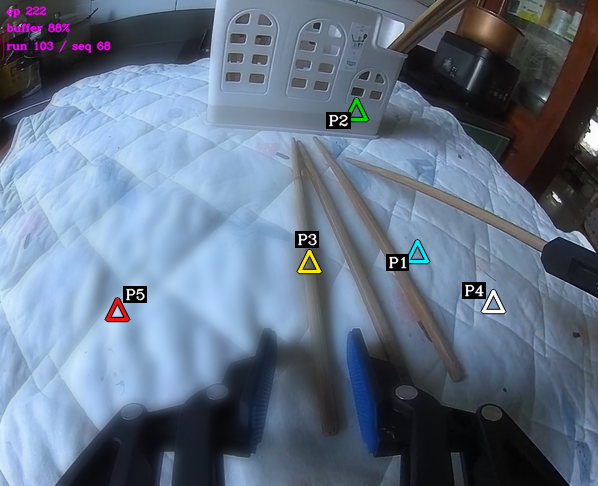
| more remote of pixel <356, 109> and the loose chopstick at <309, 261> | pixel <356, 109> |
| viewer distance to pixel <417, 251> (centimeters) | 19.2 |
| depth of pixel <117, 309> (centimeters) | 12.5 |
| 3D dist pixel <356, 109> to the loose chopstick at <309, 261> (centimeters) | 19.7 |
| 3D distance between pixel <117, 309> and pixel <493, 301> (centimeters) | 24.1 |
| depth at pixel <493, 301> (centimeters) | 17.4 |
